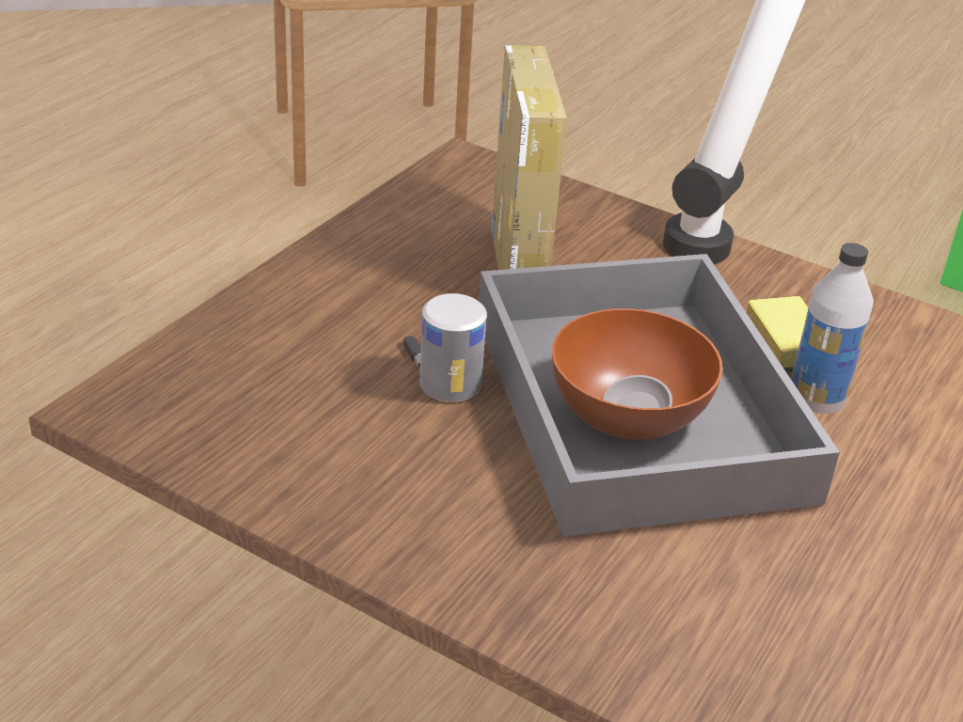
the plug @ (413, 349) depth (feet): 5
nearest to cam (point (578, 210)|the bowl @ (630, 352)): bowl @ (630, 352)
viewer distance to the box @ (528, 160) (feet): 5
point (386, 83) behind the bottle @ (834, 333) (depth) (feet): 7
